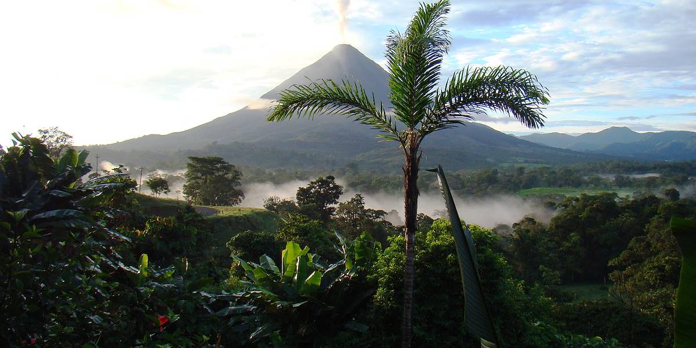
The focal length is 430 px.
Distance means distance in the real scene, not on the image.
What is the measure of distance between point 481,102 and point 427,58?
74cm

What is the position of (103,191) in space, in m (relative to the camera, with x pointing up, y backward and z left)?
(-0.25, -6.13, 3.50)

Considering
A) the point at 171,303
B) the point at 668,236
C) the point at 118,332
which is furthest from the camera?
the point at 668,236

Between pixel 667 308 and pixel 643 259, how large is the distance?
1074 cm

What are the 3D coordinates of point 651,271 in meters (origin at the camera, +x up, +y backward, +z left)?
(-3.95, -17.28, -12.24)

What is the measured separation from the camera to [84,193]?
5.80 metres

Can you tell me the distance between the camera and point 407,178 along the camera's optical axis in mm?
4559

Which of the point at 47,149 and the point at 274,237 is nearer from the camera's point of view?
the point at 47,149

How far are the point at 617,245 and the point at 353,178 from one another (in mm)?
54192

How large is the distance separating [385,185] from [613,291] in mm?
55671

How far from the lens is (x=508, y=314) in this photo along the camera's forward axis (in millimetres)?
5508

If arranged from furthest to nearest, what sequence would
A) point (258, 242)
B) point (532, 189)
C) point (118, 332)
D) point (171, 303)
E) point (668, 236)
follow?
point (532, 189) → point (668, 236) → point (258, 242) → point (171, 303) → point (118, 332)

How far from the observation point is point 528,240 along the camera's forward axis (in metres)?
25.4

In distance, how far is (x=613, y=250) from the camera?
28.1 metres

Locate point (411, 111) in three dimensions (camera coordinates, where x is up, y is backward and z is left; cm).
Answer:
(68, -461, -68)

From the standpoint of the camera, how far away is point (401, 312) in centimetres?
571

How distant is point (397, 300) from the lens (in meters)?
5.75

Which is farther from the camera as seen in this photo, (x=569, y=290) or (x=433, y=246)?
(x=569, y=290)

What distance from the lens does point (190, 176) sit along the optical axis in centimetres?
3912

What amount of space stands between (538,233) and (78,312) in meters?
27.6

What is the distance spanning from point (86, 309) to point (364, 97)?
11.1 feet

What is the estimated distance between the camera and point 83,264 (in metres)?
4.05
